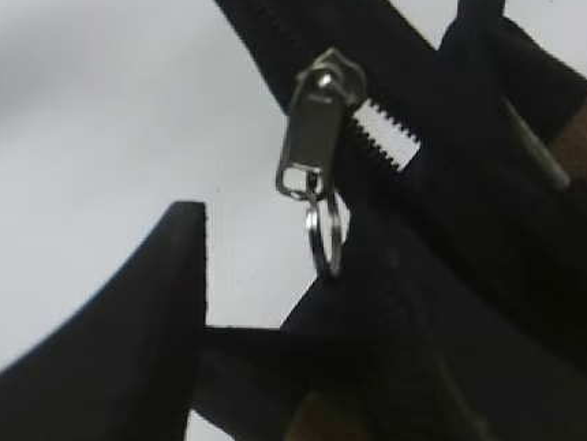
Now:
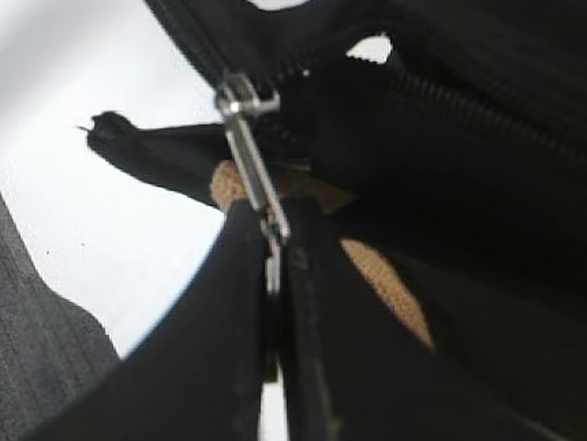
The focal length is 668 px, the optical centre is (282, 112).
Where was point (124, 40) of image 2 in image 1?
[52, 128]
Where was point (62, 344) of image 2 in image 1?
out of view
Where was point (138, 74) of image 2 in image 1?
[61, 170]
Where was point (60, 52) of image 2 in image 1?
out of view
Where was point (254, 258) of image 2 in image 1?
on the gripper
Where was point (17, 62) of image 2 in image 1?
out of view
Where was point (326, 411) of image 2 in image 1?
on the gripper
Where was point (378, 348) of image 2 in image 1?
on the gripper
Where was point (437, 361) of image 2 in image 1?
on the gripper
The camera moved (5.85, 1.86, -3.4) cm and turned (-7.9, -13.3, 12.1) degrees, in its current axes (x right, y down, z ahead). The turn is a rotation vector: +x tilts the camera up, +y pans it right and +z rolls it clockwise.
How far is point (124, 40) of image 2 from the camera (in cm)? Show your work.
In image 1: (52, 128)
Lens distortion: small
Corrected for the turn = (52, 128) rotated by (7.9, 13.3, -12.1) degrees = (213, 67)
Disparity in x = 213 − 124 = 89 px
Pixels from centre = 213 − 282 = -69 px
Depth = (focal length × move right − pixels from centre × move ahead) ÷ disparity = (668 × 5.85 − (-69) × (-3.4)) ÷ 89 = (3907.8 − 234.6) ÷ 89 = 3673.2 ÷ 89 = 41.3 cm
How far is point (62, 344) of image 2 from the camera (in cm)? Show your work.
In image 1: out of view, so can't triangulate
Estimated depth ≈ 120.5 cm
